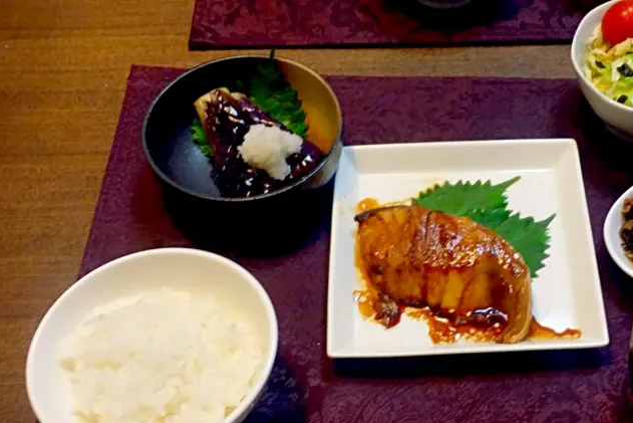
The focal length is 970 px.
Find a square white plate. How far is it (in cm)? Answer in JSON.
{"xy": [527, 198], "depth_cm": 57.1}
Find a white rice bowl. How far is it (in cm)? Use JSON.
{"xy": [151, 357], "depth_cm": 44.5}
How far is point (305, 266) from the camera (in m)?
0.544
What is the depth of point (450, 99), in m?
0.623
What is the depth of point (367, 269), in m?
0.531
